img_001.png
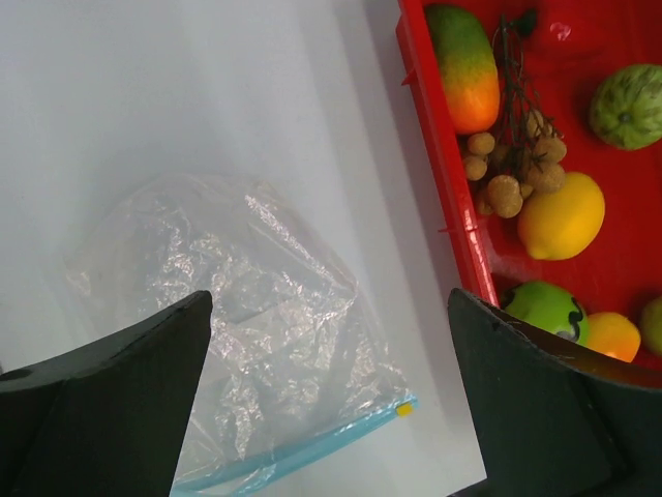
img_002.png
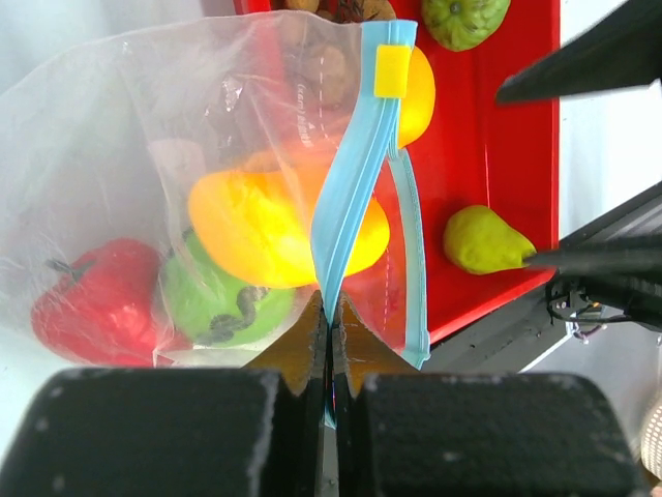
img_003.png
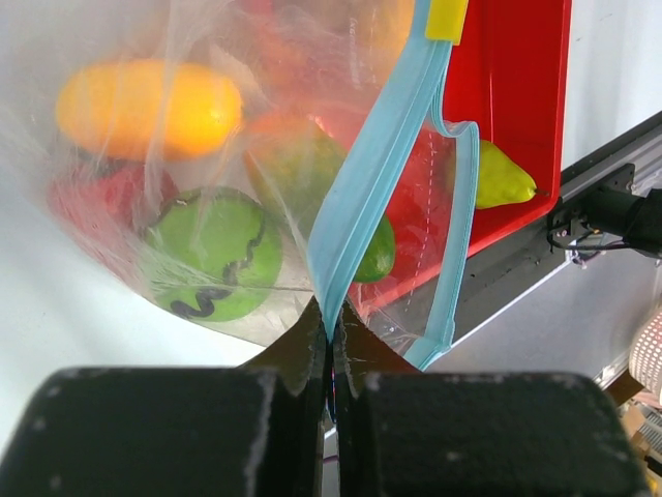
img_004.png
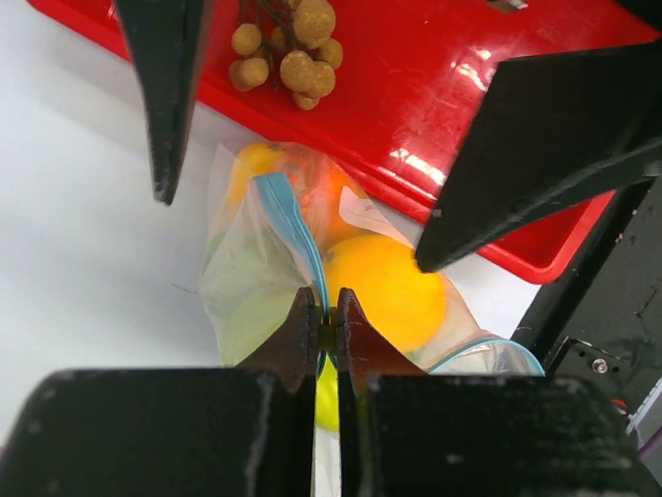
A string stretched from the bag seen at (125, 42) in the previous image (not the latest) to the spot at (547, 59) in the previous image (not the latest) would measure 36.6 centimeters.
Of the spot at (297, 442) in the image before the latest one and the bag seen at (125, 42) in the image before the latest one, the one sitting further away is the bag seen at (125, 42) in the image before the latest one.
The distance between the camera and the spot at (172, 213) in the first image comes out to 35.8 centimeters.
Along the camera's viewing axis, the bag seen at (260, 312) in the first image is 37.1 centimeters out.
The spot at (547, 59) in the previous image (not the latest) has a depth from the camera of 38.6 centimeters.
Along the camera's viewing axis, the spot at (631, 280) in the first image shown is 41.7 centimeters out.
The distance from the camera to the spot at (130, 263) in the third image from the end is 27.8 centimeters.
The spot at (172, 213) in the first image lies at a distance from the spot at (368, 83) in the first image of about 21.7 centimeters.
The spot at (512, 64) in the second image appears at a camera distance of 39.7 centimeters.
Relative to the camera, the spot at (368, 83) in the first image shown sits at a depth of 38.1 centimeters.
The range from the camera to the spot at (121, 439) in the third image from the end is 3.1 centimeters.
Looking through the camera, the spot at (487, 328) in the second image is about 51.2 centimeters away.
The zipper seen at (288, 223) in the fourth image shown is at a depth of 14.0 centimeters.
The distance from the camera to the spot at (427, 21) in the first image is 35.2 centimeters.
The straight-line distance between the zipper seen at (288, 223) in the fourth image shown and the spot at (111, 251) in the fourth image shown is 30.2 centimeters.
